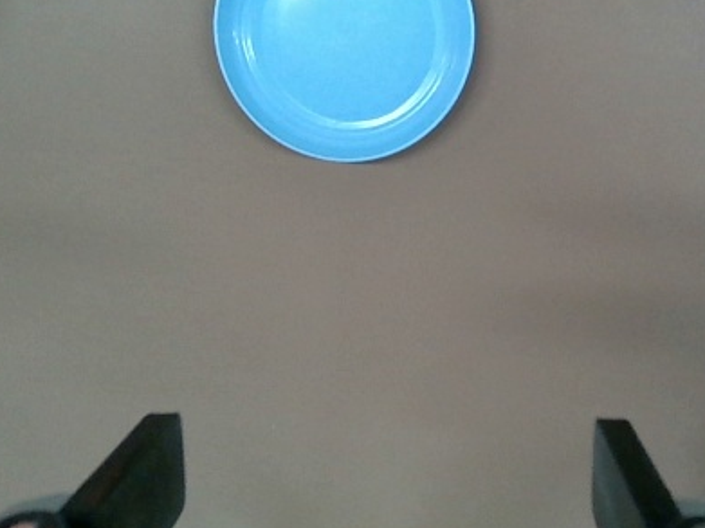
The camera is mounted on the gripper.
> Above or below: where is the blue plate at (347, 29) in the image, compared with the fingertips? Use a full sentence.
In the image, the blue plate at (347, 29) is above the fingertips.
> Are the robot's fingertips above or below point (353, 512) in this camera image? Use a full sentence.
In the camera image, the robot's fingertips are above point (353, 512).
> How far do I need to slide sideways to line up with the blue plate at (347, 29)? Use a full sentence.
Compared with the fingertips, the blue plate at (347, 29) sits off to the side by 0.059 m left.
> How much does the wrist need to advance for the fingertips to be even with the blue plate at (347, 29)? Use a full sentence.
The approach-axis offset between the TCP and the blue plate at (347, 29) is 0.405 m.
